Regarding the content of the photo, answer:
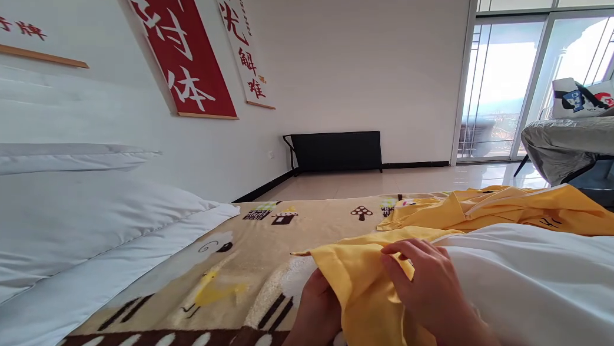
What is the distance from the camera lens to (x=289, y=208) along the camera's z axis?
896 millimetres

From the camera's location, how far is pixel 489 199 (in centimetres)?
44.0

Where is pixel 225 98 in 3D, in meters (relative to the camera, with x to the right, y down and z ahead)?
(-0.557, -0.723, 1.724)

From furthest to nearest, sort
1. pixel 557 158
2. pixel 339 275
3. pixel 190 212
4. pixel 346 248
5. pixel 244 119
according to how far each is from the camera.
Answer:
1. pixel 244 119
2. pixel 557 158
3. pixel 190 212
4. pixel 346 248
5. pixel 339 275

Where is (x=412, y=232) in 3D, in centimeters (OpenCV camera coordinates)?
(23.2, 18.1, 37.3)

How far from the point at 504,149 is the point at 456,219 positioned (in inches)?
223.35

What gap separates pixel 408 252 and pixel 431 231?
25.1 centimetres

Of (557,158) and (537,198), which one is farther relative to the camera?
(557,158)

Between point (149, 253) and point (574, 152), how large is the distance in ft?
7.44

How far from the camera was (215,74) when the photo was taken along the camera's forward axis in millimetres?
1635

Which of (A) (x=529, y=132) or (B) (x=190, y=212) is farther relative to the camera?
(A) (x=529, y=132)

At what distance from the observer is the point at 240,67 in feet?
6.17

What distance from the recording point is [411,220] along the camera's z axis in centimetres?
53.8

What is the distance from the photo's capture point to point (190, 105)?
4.889 ft

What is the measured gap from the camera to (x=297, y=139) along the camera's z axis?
2524mm

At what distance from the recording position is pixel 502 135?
10.760 ft

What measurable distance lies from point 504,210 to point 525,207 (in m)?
0.07

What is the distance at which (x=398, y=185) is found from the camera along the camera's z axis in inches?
70.36

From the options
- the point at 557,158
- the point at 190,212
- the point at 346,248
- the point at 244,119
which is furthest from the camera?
the point at 244,119

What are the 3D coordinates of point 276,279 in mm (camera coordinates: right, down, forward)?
(-65, 324, 471)

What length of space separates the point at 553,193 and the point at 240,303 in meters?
0.89

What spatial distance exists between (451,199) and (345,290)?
0.51m

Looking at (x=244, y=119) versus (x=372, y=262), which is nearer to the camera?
(x=372, y=262)
